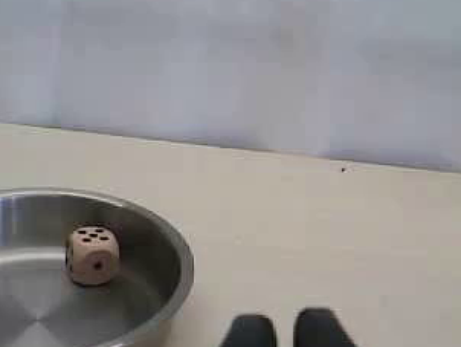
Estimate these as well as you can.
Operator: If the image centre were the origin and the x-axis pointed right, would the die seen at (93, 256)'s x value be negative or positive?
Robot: Negative.
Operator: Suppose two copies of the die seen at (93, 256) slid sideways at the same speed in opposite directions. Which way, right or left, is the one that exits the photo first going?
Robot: Left.
